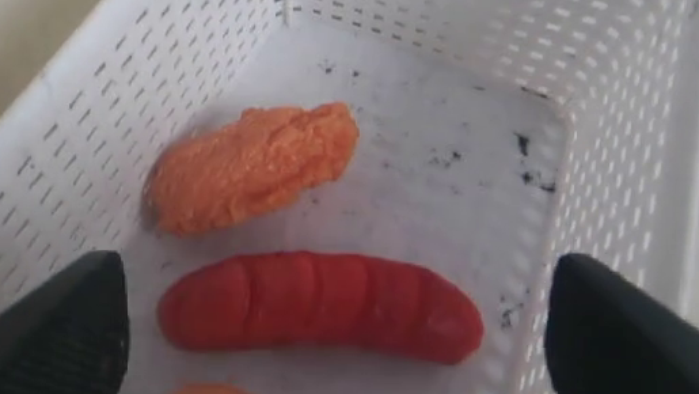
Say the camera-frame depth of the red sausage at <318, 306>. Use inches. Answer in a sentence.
Looking through the camera, the red sausage at <318, 306> is about 7.4 in away.
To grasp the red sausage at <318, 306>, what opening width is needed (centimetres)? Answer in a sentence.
The real width of the red sausage at <318, 306> is roughly 2.6 cm.
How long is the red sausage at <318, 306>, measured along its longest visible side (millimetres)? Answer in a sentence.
The physical length of the red sausage at <318, 306> comes to roughly 93 mm.
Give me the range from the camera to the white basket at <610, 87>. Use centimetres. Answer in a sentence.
The white basket at <610, 87> appears at a camera distance of 22.8 cm.
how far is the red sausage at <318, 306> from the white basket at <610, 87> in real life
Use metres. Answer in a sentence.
In the real scene, the white basket at <610, 87> and the red sausage at <318, 306> are separated by 0.123 m, point to point.
